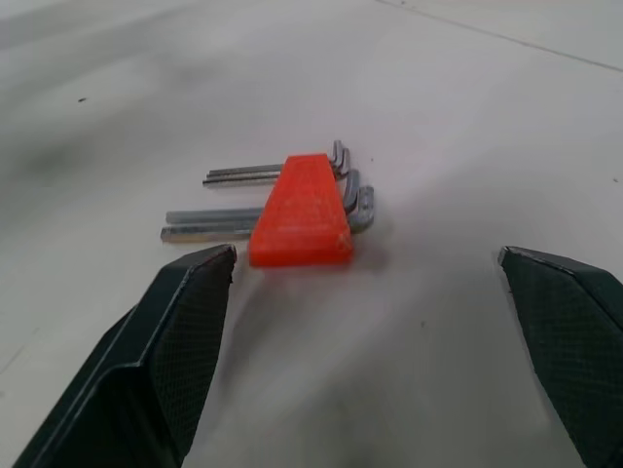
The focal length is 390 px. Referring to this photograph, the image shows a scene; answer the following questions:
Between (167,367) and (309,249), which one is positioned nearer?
(167,367)

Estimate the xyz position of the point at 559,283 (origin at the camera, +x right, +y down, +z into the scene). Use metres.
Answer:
(0.049, 0.010, 0.074)

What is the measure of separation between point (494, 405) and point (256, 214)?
76mm

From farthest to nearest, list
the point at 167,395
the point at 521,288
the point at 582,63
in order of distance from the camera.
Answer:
the point at 582,63 → the point at 521,288 → the point at 167,395

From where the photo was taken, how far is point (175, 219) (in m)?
0.12

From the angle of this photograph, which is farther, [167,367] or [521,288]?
[521,288]

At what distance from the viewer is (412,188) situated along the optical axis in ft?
0.38

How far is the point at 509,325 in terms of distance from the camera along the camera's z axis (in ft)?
0.29

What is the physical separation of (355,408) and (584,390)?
0.04 meters

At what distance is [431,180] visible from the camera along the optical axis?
4.59 inches

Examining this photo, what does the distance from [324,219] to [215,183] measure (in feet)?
0.15

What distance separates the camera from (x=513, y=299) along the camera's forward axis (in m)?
0.09

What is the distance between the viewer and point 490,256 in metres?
0.10

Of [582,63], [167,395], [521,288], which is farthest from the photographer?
[582,63]

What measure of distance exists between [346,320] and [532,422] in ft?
0.14

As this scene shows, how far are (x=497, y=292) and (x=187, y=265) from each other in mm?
74

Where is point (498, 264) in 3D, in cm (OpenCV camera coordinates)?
(5.0, 0.8, 9.8)

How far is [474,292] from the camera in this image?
9.4 cm

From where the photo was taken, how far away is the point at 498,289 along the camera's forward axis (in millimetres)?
94

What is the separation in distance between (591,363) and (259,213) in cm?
8.5

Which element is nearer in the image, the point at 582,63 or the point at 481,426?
the point at 481,426

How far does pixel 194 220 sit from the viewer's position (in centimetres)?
11.8

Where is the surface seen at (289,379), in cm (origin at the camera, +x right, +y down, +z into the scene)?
(-0.4, 3.3, 8.6)
